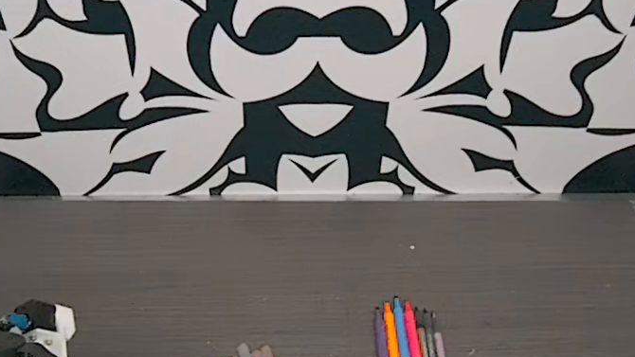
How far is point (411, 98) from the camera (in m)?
1.133
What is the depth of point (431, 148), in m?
1.196
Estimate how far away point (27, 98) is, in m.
1.114
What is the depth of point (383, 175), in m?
1.250
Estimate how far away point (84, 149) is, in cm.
119.1
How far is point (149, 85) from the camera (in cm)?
111.0
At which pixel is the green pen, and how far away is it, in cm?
(430, 322), 105.9 cm
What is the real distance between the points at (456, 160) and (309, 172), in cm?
25.0
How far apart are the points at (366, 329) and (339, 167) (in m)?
0.312
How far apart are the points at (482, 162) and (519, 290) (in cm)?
23.9
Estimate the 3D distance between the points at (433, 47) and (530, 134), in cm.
24.0
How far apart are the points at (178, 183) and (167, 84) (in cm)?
20.2
